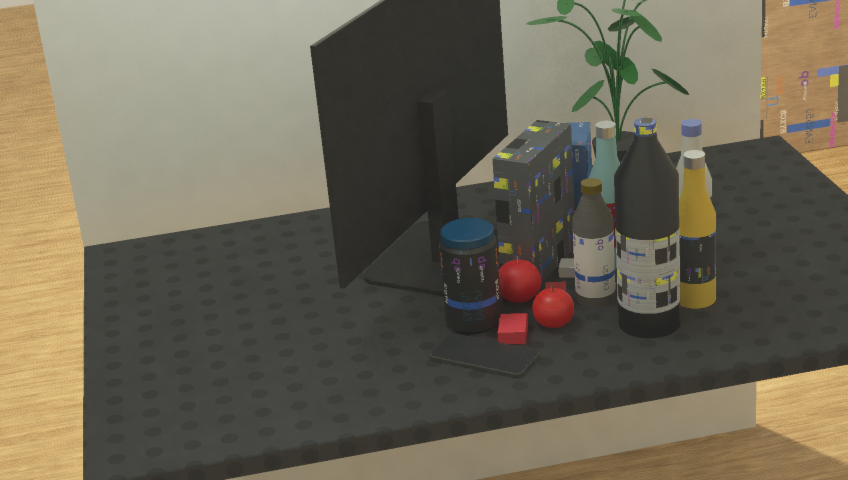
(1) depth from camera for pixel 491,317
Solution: approx. 7.1 ft
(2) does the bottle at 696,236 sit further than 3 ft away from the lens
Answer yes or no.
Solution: yes
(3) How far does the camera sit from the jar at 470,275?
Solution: approx. 7.0 ft
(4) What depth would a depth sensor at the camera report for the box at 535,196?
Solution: approx. 7.3 ft
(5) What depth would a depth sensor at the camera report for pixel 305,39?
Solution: approx. 8.6 ft
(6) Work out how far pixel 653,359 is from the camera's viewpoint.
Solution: approx. 6.8 ft
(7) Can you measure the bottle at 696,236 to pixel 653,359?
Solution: approx. 0.6 ft
